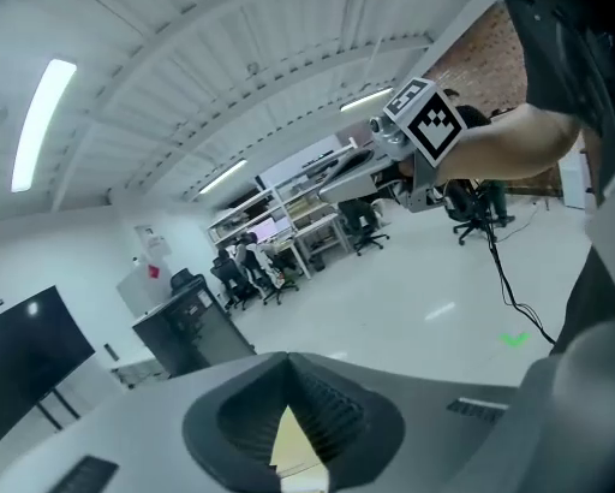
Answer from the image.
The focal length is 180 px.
From where the camera sits, does the spot at (149,173) lie nearer than the spot at (167,274)? Yes or no? no
From where the camera sits, does the spot at (268,287) lie nearer than the spot at (139,144)? Yes or no? no
From where the camera sits, does the spot at (388,315) lie nearer than the spot at (261,105)? Yes or no? yes
Estimate the camera's range to the spot at (177,322). Reply in plain English. That's 0.97 metres.
